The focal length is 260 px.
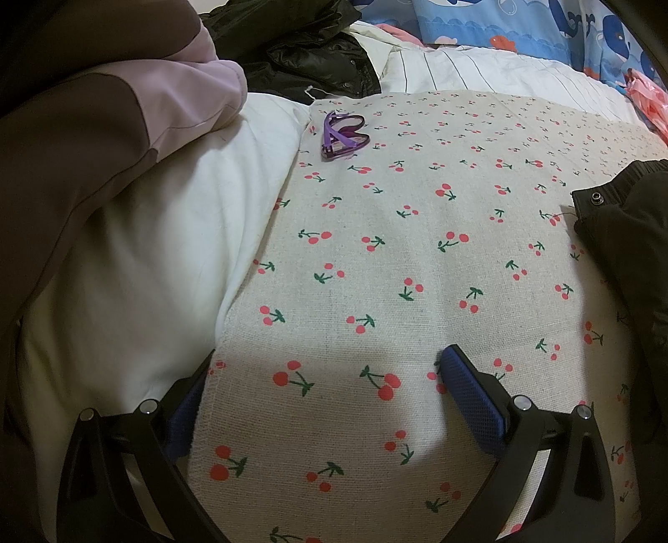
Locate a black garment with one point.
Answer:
(618,209)

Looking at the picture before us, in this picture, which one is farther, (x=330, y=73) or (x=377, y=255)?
(x=330, y=73)

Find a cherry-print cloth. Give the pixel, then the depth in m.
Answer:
[418,259], 0.121 m

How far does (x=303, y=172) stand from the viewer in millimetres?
189

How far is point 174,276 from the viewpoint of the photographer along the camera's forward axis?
0.093 meters

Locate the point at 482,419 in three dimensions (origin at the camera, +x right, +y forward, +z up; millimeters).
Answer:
(47, 61, -45)

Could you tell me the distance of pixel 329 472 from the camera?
0.070 metres

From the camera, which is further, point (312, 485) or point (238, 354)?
point (238, 354)

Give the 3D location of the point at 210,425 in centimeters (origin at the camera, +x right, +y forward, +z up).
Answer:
(-4.8, 7.9, -5.7)

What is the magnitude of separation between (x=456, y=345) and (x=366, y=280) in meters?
0.051

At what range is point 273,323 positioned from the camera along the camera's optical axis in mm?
110

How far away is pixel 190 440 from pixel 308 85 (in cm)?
44.2

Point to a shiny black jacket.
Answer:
(309, 54)

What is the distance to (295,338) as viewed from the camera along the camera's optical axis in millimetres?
106

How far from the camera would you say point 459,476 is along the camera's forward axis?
6.1cm

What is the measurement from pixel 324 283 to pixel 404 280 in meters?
0.038

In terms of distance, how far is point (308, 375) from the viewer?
9.5 cm

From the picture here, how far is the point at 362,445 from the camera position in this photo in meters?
0.077

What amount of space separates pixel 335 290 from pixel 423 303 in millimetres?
41

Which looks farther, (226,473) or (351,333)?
(351,333)
